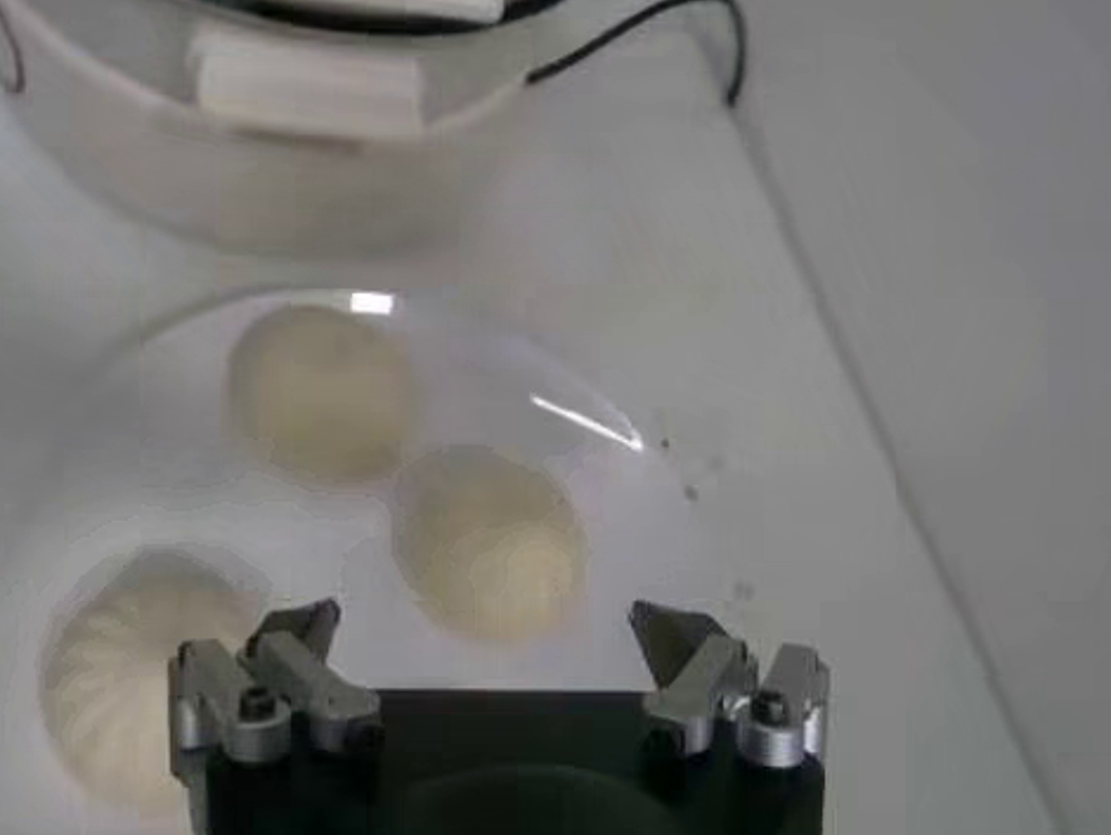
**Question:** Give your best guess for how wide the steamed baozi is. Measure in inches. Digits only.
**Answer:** 4

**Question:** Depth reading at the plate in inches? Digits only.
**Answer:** 13

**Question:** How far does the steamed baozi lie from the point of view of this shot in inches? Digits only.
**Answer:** 14

